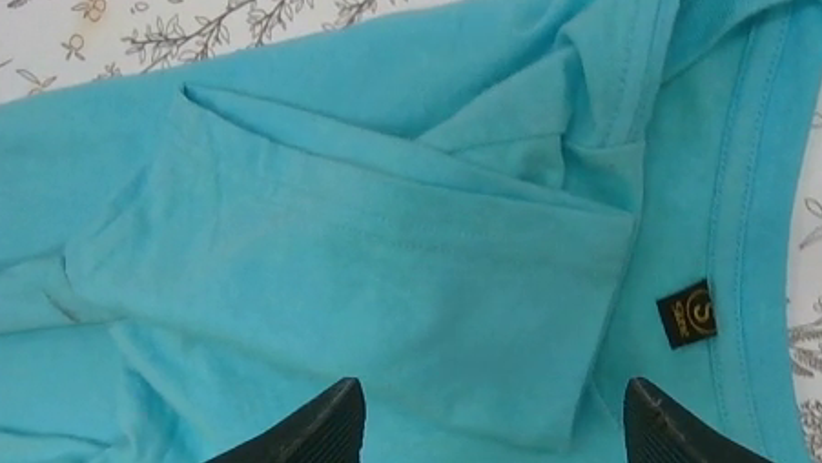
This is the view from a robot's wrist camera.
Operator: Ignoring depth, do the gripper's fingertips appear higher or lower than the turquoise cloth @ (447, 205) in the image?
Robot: lower
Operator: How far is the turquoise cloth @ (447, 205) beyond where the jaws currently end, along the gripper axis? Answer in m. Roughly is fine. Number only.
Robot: 0.09
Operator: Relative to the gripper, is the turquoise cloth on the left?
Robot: yes
